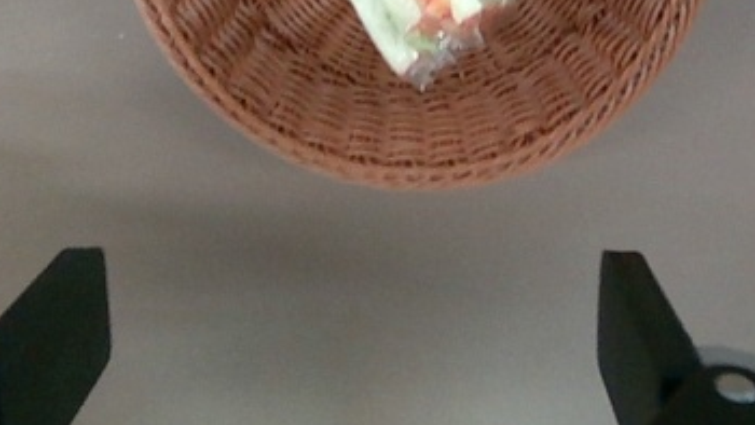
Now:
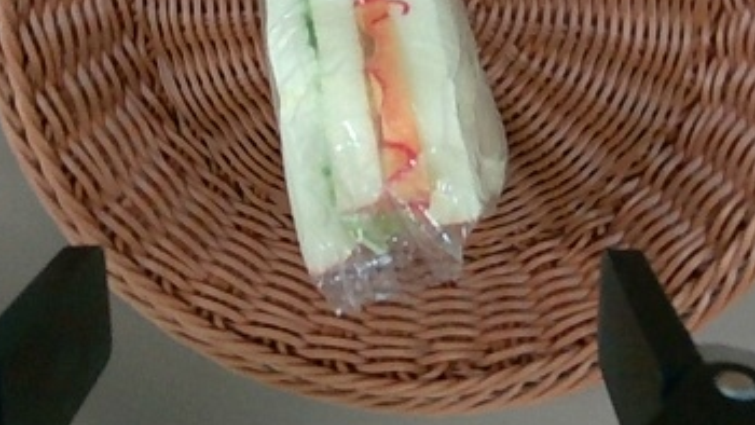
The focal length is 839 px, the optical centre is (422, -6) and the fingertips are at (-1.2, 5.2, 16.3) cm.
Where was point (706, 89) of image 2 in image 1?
out of view
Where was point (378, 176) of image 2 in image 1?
[415, 5]
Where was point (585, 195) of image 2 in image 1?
out of view
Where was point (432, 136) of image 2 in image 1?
out of view
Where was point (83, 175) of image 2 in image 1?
[248, 97]
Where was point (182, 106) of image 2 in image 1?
[293, 36]
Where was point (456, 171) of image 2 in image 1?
out of view
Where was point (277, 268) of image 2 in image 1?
[394, 118]
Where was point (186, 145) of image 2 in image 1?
[305, 61]
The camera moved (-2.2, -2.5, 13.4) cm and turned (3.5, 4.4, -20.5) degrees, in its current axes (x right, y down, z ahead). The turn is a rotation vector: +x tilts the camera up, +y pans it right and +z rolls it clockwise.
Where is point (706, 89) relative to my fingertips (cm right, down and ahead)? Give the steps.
Same point in image 1: out of view, so can't triangulate
Estimated depth ~ 30.5 cm
Right of the camera = (x - centre x) * depth / focal length = (706 - 422) * 30.5 / 839 = 10.3 cm
Down from the camera = (y - centre y) * depth / focal length = (89 - (-6)) * 30.5 / 839 = 3.5 cm
Offset = (right, down, depth) - fingertips = (10.3, 3.5, 30.5) - (-1.2, 5.2, 16.3) = (11.5, -1.7, 14.2) cm
Is that point where the fingertips would close? no
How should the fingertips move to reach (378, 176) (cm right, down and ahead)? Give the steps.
Same point in image 1: (415, 5)
Lens distortion: small
With the camera's turn undone = (415, 5) rotated by (-3.5, -4.4, 20.5) degrees = (339, 41)
Disparity in y = 41 - 176 = -135 px
Pixels from centre = 41 - (-6) = 47 px
Depth = (focal length * move down - pixels from centre * move ahead) / disparity = (839 * (-2.5) - 47 * 13.4) / (-135) = (-2097.5 - 629.8) / (-135) = -2727.3 / (-135) = 20.2 cm
Right of the camera = (x - centre x) * depth / focal length = (378 - 422) * 20.2 / 839 = -1.1 cm
Down from the camera = (y - centre y) * depth / focal length = (176 - (-6)) * 20.2 / 839 = 4.4 cm
Offset = (right, down, depth) - fingertips = (-1.1, 4.4, 20.2) - (-1.2, 5.2, 16.3) = (0.1, -0.8, 3.9) cm
Is that point where the fingertips would close? no
